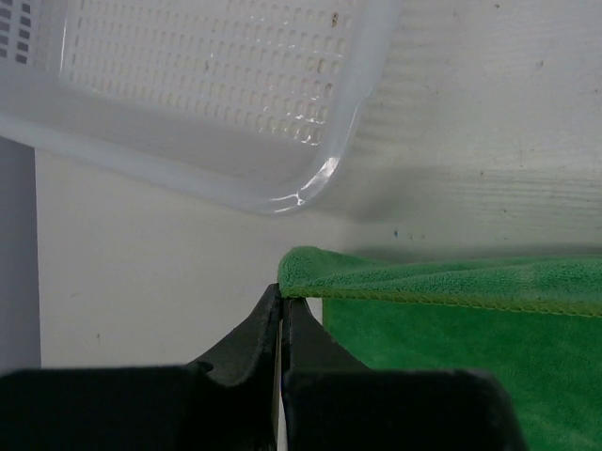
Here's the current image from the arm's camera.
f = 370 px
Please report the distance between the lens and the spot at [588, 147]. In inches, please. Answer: 8.5
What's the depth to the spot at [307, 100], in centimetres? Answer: 26.7
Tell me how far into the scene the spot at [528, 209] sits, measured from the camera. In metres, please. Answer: 0.227
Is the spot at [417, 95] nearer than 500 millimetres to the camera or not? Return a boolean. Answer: True
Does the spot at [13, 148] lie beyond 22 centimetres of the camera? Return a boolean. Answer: True
